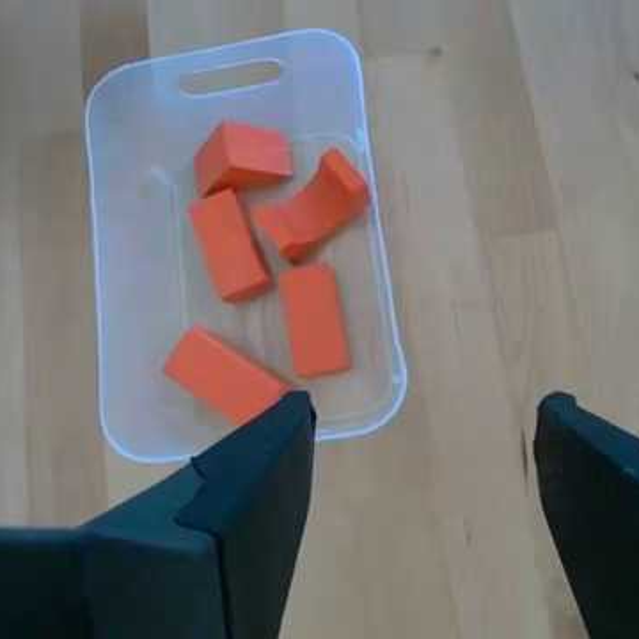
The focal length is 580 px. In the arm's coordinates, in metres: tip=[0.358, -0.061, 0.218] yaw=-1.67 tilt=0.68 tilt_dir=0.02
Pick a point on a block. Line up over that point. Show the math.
Block: pixel (224, 378)
Going straight down, the gripper lands at: (426, 483)
Offset right in the image ≈ -0.106 m
Offset up in the image ≈ 0.052 m
Image right, in the arm's axes = (cos(yaw), sin(yaw)) = (cos(-1.67), sin(-1.67)) = (-0.099, -0.995)
Image up, in the arm's axes = (-sin(yaw), cos(yaw)) = (0.995, -0.099)
Move = offset right × image right + offset up × image up = -0.106 × (-0.099, -0.995) + 0.052 × (0.995, -0.099) = (0.062, 0.100) m
Goal = tip + move = (0.358, -0.061) + (0.062, 0.100) = (0.420, 0.039) m
Length of the move = √(0.062² + 0.100²) = 0.118 m
Lined up already (within 0.02 m)? 0.118 ≥ 0.02, so no
